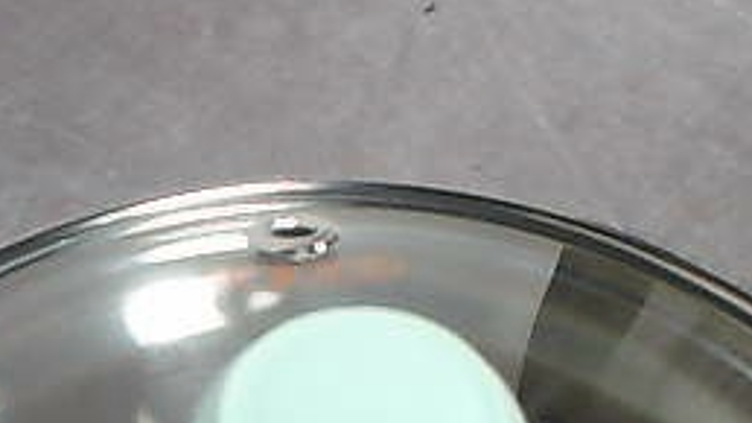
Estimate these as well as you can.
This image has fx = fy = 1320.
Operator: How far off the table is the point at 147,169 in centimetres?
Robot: About 0.0 centimeters
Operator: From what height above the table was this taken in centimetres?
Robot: About 28.1 centimeters
